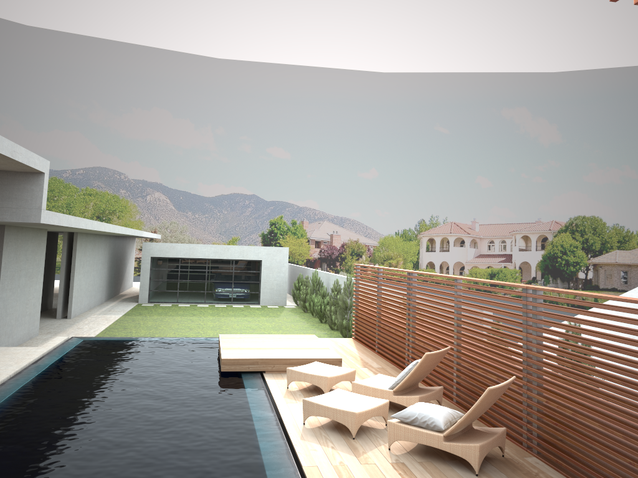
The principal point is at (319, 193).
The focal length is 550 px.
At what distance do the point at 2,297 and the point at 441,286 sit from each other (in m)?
10.0

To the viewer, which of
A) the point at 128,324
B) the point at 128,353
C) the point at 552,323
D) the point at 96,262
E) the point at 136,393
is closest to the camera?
the point at 552,323

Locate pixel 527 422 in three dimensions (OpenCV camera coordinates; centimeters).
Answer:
(223, 247, 590)

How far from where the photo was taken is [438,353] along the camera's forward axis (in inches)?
277

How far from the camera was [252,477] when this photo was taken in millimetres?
4969

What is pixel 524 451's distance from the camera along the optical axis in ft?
19.1

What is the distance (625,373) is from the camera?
4.52 m

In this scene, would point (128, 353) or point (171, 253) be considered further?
point (171, 253)

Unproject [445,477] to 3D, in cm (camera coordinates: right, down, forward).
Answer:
(116, 263, 508)

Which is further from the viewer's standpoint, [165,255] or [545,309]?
[545,309]

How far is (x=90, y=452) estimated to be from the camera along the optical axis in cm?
539

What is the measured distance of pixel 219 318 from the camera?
20489mm

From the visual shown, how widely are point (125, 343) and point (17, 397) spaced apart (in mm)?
4150

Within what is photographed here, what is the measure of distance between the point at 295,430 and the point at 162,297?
67.3ft

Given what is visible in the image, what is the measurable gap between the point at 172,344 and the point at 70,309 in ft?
31.1

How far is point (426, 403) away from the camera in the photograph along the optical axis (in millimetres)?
5896

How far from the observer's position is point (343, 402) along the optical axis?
21.3 ft

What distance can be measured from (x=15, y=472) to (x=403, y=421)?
3.66m

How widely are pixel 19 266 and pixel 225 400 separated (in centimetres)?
861

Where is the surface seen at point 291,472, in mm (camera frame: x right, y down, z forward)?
(-250, 2588, 5085)

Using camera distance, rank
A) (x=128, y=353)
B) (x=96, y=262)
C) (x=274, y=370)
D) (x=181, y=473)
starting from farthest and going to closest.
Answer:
1. (x=96, y=262)
2. (x=128, y=353)
3. (x=274, y=370)
4. (x=181, y=473)

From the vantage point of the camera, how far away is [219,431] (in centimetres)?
617

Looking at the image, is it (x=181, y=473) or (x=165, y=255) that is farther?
(x=165, y=255)
